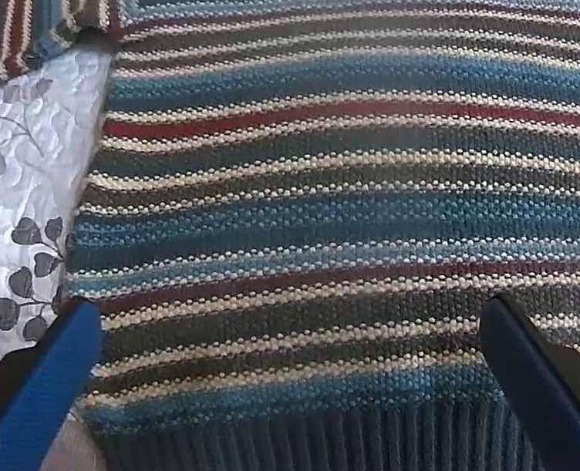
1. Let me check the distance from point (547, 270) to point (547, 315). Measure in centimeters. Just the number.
2.5
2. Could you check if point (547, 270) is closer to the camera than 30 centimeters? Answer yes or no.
Yes
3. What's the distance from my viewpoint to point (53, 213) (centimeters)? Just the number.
29.2
